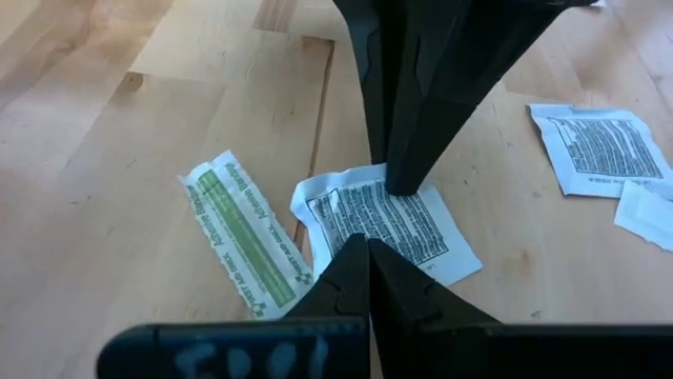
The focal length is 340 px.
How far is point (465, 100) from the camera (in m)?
0.10
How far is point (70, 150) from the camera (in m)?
0.12
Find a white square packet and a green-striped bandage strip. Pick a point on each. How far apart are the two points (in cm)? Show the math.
White square packet: pixel (391, 219), depth ≈ 11.8 cm
Green-striped bandage strip: pixel (244, 244), depth ≈ 11.0 cm
Offset across the image ≈ 4.9 cm
Depth offset = 11.8 - 11.0 = 0.8 cm
Straight-line distance = sqrt(offset across the image^2 + depth offset^2) = sqrt(4.9^2 + 0.8^2) = 5.0 cm
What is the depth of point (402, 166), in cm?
11.0
